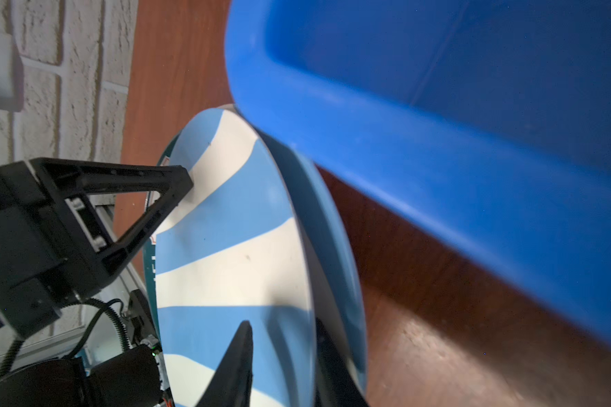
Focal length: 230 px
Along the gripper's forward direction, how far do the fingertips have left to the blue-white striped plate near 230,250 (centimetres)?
4.0
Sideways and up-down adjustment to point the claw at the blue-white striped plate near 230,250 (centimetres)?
left by 2.5, then up by 0.8
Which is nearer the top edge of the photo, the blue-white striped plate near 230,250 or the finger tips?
the blue-white striped plate near 230,250
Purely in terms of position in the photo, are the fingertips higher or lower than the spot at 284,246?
lower
